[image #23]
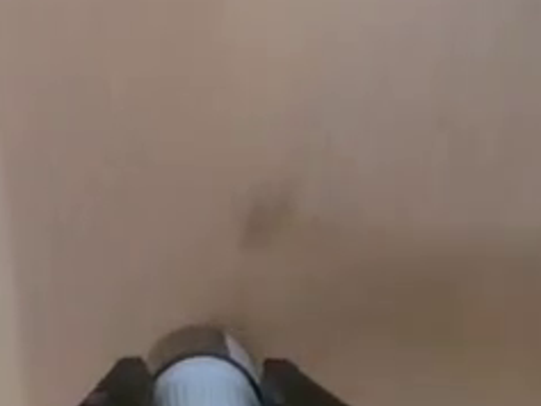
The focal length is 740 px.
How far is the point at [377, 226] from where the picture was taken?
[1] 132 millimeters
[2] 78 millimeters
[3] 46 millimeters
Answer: 1
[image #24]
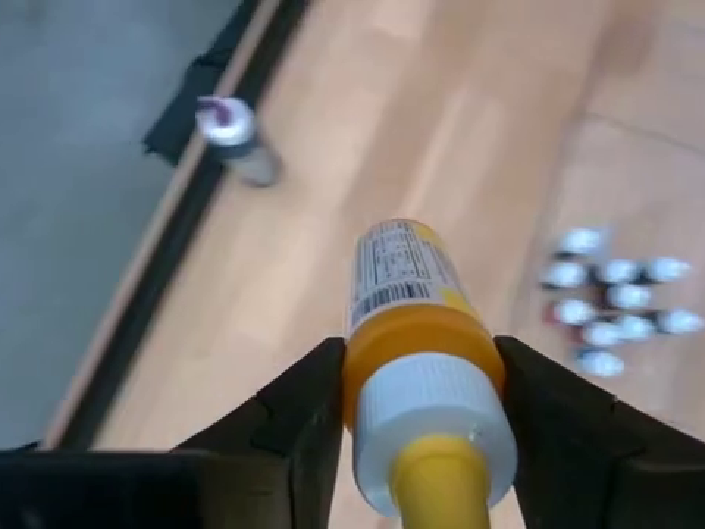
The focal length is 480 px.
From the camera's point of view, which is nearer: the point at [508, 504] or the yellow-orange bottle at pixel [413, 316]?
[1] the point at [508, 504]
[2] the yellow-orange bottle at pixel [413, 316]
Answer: 2
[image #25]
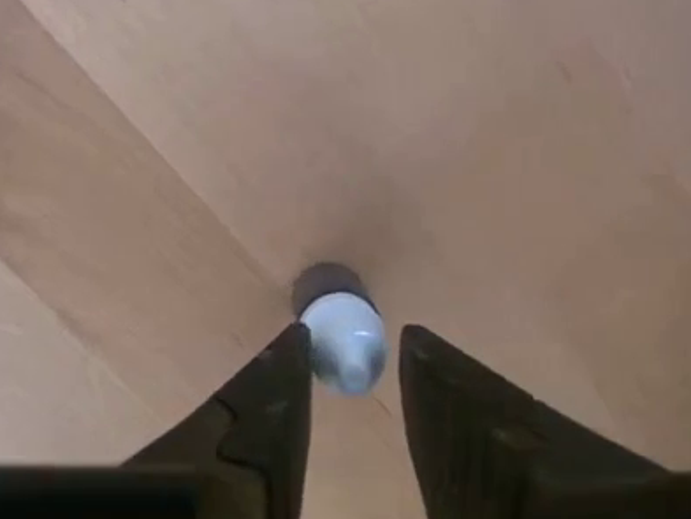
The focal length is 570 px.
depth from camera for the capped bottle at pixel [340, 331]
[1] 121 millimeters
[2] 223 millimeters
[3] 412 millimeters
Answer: 1
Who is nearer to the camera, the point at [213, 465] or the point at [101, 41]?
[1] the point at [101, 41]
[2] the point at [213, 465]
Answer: 2
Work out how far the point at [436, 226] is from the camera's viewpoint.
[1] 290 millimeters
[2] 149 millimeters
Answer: 2
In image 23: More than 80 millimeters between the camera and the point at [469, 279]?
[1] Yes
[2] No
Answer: 1
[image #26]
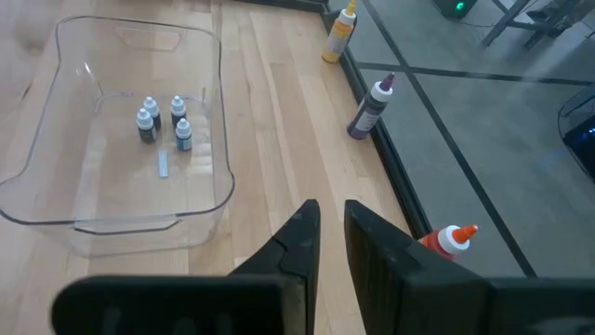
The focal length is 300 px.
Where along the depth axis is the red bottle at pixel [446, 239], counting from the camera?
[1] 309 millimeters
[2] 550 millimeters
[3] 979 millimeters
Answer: 1
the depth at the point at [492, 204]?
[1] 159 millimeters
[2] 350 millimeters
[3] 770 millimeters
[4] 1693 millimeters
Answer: 4
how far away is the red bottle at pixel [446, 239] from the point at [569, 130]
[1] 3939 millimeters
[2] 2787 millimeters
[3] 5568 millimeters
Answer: 2
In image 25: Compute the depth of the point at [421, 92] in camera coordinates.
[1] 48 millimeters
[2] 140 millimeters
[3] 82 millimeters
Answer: 2
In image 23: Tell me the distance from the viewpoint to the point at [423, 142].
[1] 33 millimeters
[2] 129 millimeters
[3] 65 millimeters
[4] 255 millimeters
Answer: 2
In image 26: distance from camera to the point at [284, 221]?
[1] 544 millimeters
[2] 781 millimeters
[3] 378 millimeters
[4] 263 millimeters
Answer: 3
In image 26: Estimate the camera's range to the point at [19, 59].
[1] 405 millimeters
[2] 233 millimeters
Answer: 1
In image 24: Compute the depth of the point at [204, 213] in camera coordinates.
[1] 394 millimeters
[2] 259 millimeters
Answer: 1
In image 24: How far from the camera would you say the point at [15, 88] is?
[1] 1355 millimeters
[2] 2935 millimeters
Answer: 1
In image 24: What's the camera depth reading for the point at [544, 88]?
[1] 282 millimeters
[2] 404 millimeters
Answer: 2
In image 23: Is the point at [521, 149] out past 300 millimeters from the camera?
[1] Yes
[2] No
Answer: 2
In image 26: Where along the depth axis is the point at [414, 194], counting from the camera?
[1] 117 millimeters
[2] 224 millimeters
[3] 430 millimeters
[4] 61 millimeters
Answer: 3
